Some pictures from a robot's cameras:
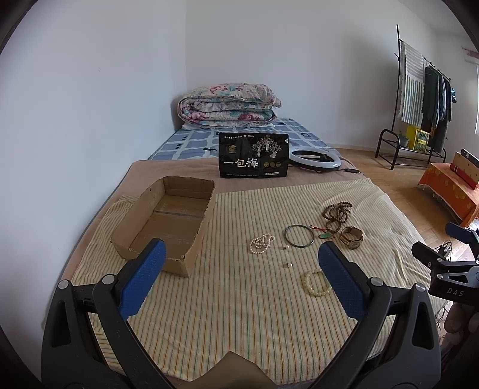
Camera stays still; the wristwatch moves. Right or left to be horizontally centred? left
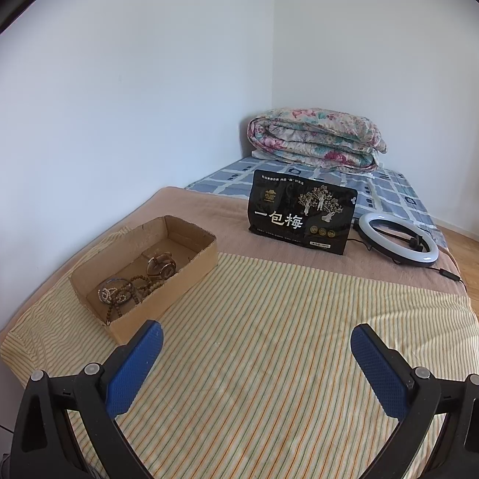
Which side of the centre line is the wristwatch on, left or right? left
